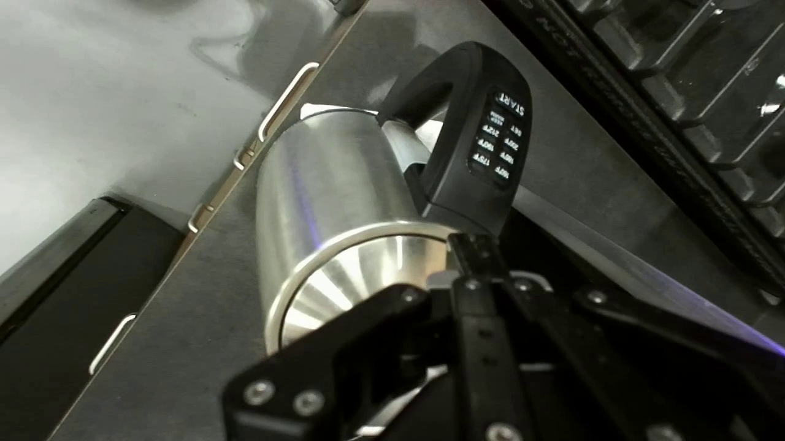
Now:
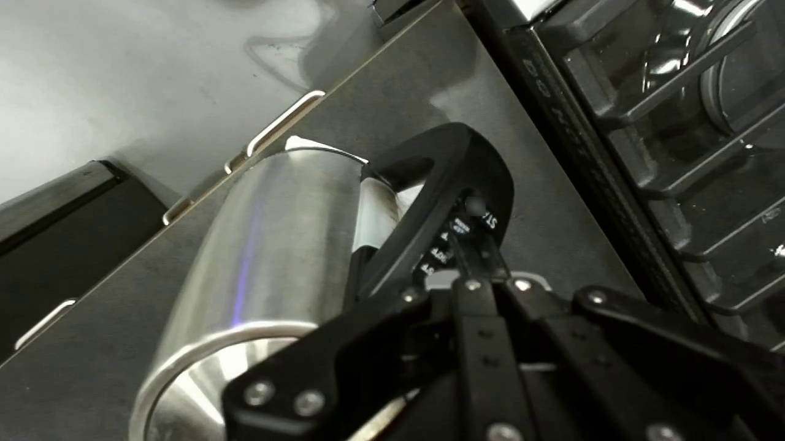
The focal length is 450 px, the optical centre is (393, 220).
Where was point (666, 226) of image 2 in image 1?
[662, 101]
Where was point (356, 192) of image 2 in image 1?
[381, 133]
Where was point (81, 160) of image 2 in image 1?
[82, 201]
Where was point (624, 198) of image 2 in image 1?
[618, 85]
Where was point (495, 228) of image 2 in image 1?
[524, 115]
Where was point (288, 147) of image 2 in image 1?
[303, 116]
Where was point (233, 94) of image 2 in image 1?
[211, 102]
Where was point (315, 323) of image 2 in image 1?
[400, 220]
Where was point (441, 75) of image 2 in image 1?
[426, 15]
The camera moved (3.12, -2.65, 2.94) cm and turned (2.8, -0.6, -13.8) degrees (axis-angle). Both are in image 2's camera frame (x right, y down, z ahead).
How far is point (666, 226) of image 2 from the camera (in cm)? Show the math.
Match in image 1: (662, 101)
Lens distortion: small
With the camera's turn undone = (662, 101) rotated by (-2.8, 0.6, 13.8) degrees = (684, 191)
Disparity in y = 191 - 226 = -35 px
Pixels from centre = 191 - 220 = -29 px
Depth = (focal length * move down - pixels from centre * move ahead) / disparity = (450 * (-2.65) - (-29) * 2.94) / (-35) = (-1192.5 - (-85.26)) / (-35) = -1107.24 / (-35) = 31.6 cm
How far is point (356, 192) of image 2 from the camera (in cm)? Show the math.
Match in image 1: (381, 133)
Lens distortion: small
With the camera's turn undone = (381, 133) rotated by (-2.8, 0.6, 13.8) degrees = (404, 156)
Disparity in x = 404 - 356 = 48 px
Pixels from centre = 404 - 393 = 11 px
Depth = (focal length * move right - pixels from centre * move ahead) / disparity = (450 * 3.12 - 11 * 2.94) / 48 = (1404 - 32.34) / 48 = 1371.66 / 48 = 28.6 cm
